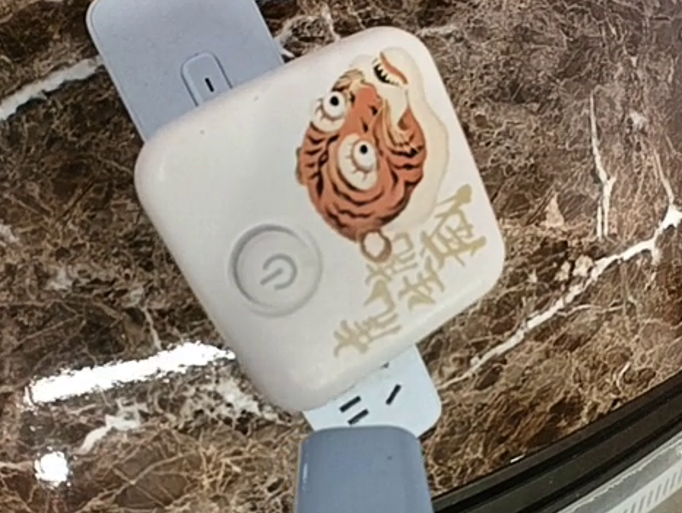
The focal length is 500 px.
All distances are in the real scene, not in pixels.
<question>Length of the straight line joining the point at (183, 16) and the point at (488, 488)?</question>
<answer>Approx. 9.6in</answer>
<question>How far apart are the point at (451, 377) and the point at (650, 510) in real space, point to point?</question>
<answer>Approx. 10.6in</answer>
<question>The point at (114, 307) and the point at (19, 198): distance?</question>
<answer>Approx. 1.9in</answer>
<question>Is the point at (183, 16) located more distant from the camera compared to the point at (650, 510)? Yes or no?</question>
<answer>No</answer>
